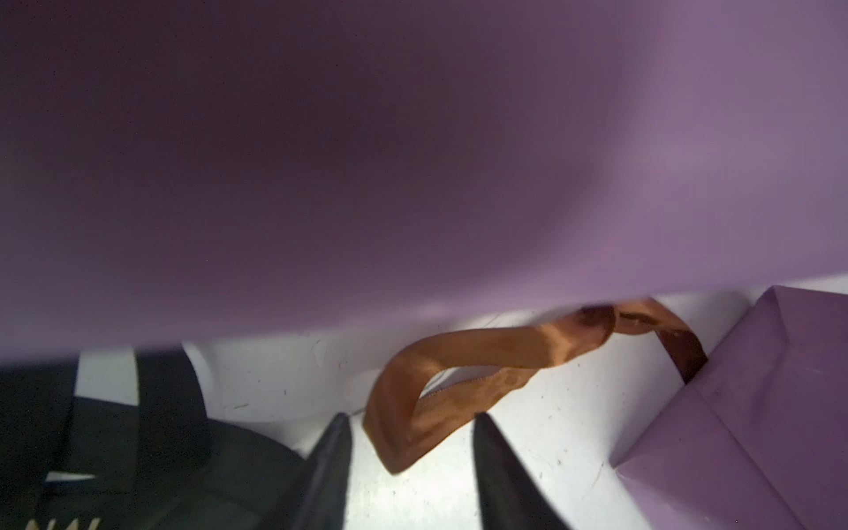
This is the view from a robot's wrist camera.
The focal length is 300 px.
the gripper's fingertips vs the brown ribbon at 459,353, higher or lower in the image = Lower.
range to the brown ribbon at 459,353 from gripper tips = 51 millimeters.
